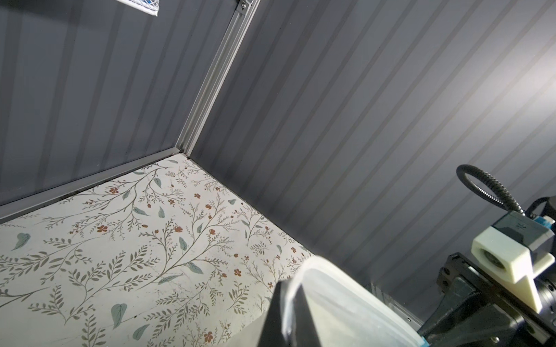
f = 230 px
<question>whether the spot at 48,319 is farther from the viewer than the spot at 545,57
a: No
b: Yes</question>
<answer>a</answer>
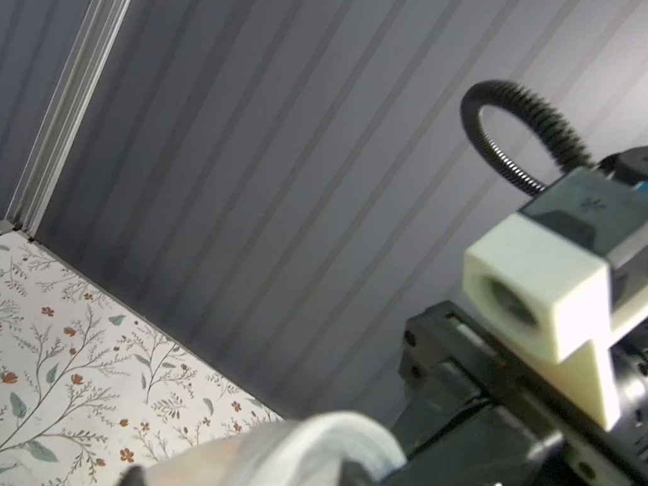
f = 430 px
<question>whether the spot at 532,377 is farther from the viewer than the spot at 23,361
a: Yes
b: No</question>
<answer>b</answer>
